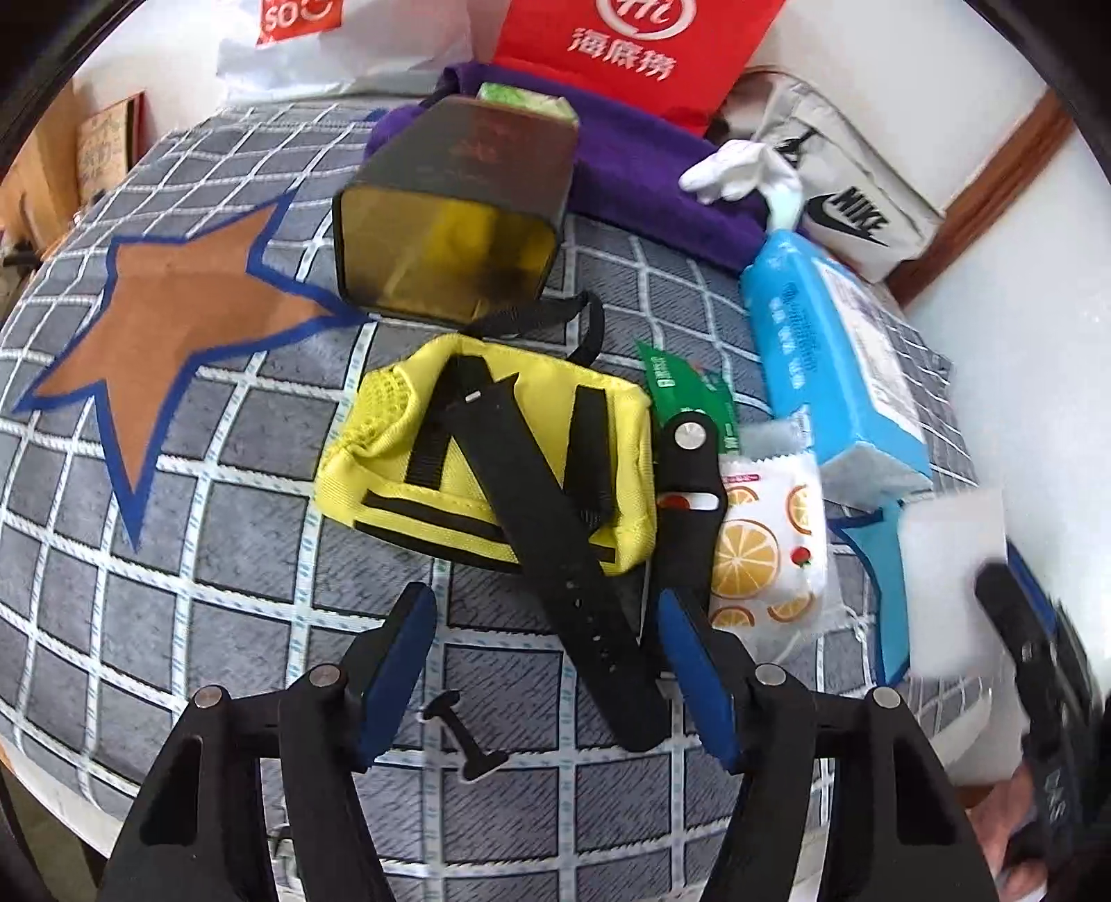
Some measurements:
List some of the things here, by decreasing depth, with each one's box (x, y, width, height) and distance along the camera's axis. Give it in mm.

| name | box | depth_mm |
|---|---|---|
| purple cloth | [367, 62, 400, 209] | 279 |
| white glove | [678, 139, 127, 93] | 242 |
| blue white carton | [740, 230, 192, 281] | 162 |
| green packet | [637, 341, 103, 113] | 157 |
| black strap | [461, 290, 144, 77] | 148 |
| black sheathed tool | [642, 411, 85, 259] | 137 |
| black strap | [405, 355, 88, 135] | 134 |
| black strap | [562, 385, 53, 149] | 132 |
| orange print snack packet | [709, 452, 119, 208] | 122 |
| black sheathed tool | [442, 375, 228, 376] | 120 |
| yellow pouch | [315, 333, 340, 242] | 111 |

